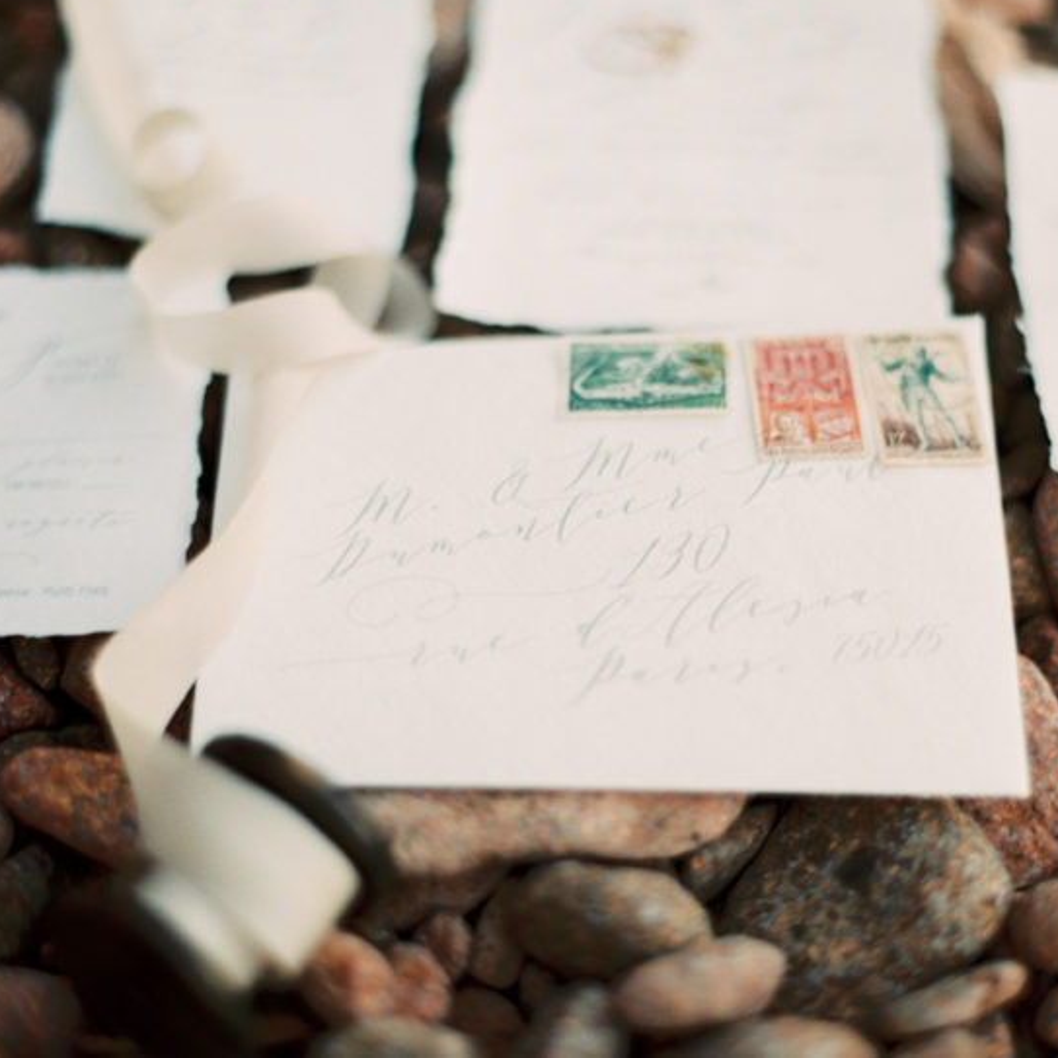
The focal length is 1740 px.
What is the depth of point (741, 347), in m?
0.43
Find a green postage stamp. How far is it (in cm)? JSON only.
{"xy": [647, 377], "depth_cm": 42.8}
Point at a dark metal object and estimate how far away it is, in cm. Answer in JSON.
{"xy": [162, 959], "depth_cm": 32.6}
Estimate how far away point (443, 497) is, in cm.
41.2
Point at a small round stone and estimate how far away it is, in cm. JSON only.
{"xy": [869, 901], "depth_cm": 37.1}
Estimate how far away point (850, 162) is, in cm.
48.0
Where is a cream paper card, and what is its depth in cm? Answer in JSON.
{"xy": [616, 589], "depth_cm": 40.0}
